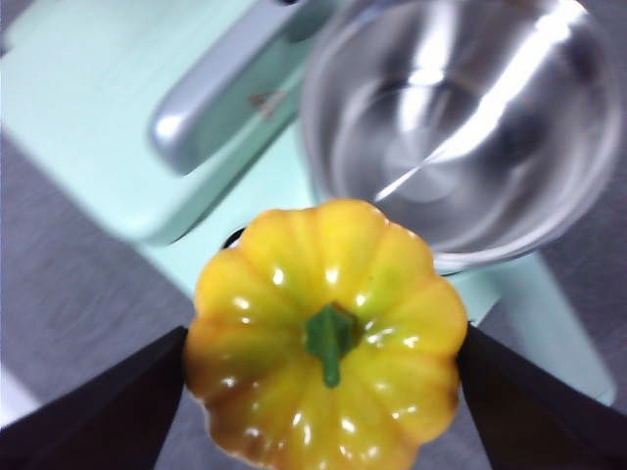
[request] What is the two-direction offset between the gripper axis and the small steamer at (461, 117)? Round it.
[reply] Go 9 centimetres right and 4 centimetres up.
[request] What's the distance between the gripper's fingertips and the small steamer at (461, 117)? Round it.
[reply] The gap is 21 centimetres.
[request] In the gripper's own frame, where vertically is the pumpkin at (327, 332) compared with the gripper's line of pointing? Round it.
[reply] Roughly 2 centimetres up.
